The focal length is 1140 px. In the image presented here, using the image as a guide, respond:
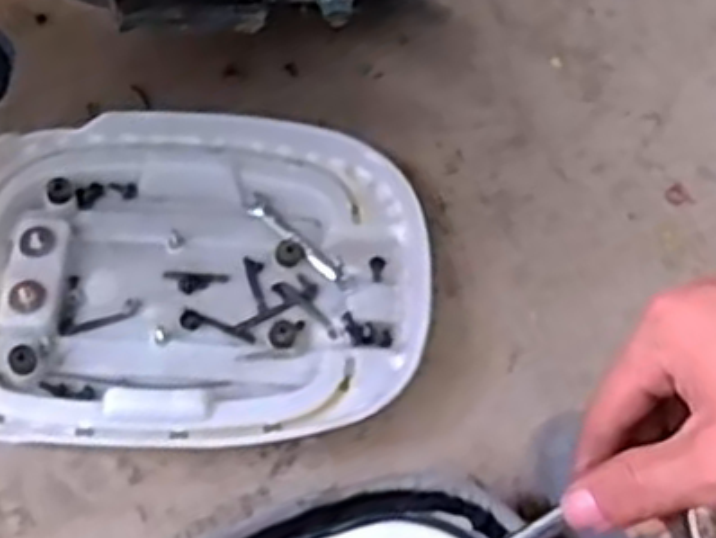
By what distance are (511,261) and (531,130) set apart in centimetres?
12.6

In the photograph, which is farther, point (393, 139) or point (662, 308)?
point (393, 139)

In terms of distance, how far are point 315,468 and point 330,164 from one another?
0.23 m

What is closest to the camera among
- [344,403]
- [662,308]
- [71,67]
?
[662,308]

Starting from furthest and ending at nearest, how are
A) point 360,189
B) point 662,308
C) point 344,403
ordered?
point 360,189
point 344,403
point 662,308

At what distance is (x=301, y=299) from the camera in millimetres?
840

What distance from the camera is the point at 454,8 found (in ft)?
3.26

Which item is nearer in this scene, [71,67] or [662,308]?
[662,308]

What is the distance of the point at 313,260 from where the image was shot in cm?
85.7

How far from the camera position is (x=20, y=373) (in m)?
0.80

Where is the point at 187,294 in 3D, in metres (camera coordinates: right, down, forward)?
(-0.125, 0.018, 0.837)

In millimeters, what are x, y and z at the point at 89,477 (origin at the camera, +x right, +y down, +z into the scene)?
(-183, 141, 784)

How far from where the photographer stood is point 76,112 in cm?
92.9

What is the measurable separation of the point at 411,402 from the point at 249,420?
119 mm

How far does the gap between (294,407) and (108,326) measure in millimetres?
153

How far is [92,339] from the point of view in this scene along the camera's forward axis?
2.679 ft

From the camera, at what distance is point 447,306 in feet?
2.79

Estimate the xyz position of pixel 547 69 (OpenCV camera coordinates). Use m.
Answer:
(0.162, -0.171, 0.967)

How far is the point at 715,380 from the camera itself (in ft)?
1.15

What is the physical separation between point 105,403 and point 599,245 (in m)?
0.39

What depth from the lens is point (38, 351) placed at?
0.80 meters

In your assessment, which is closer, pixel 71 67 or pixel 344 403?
pixel 344 403

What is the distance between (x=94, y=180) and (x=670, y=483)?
611mm
